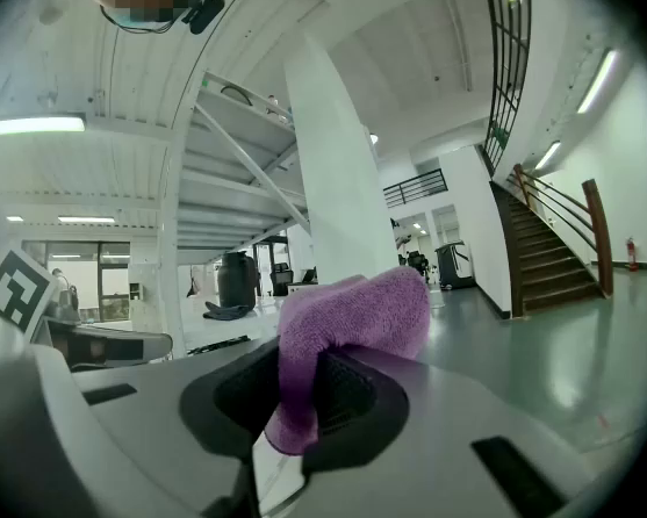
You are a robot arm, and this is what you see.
Would you say the point at x=256, y=325 sits under 10 in away from the camera?
no
Checking: how far is the point at x=244, y=191 from the point at x=165, y=271? Roughly is fine. Reply in plain English.
About 13 in apart.
Give me the range from the camera to the point at x=165, y=271. Roughly is fine. Reply in plain English.
The camera is 11 in from the point at x=165, y=271.
Does the gap between the lens and the point at x=216, y=236 exceed 22 in?
yes
I'd like the distance from the camera to the point at x=201, y=181. Roughly is fine. Reply in plain English.
Estimated at 15 in.
